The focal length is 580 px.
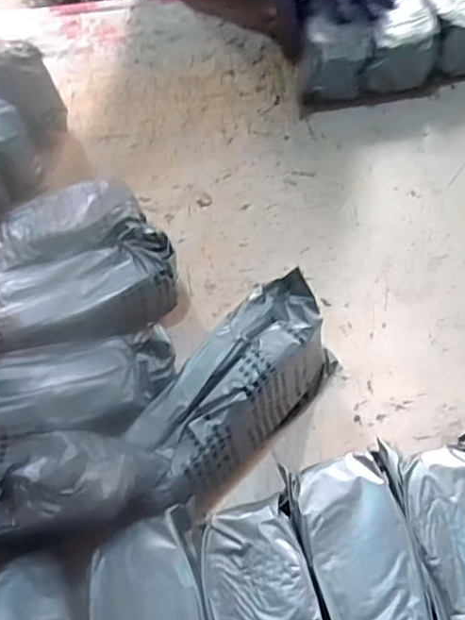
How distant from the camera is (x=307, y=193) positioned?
2.668ft

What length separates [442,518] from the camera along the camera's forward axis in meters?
0.497

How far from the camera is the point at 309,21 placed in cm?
89.2

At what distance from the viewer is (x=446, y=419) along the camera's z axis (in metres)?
0.628

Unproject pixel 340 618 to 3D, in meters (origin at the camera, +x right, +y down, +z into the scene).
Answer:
(0.088, 0.254, 0.455)

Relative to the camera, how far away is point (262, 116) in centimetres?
90.3

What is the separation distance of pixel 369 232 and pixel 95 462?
47.2cm

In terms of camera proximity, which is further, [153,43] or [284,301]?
[153,43]

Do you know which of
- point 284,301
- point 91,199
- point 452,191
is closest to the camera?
point 284,301

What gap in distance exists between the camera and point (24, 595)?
19.38 inches

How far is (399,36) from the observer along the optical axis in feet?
2.803

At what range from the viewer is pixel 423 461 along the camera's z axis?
53.3cm

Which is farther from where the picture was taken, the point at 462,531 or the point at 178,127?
the point at 178,127

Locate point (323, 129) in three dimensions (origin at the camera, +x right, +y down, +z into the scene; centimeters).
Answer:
(13.8, -26.9, 88.3)

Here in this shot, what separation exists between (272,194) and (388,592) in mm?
540

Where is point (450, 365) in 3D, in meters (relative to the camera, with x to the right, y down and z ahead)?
(0.257, 0.066, 0.667)

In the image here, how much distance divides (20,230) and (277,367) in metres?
0.360

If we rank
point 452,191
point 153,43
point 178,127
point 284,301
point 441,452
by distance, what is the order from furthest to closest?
point 153,43 → point 178,127 → point 452,191 → point 284,301 → point 441,452

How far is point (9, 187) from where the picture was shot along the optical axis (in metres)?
0.801

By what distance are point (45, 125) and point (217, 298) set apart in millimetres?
373

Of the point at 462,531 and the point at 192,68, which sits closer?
the point at 462,531

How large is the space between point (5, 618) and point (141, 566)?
0.394 feet

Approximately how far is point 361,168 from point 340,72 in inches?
5.82
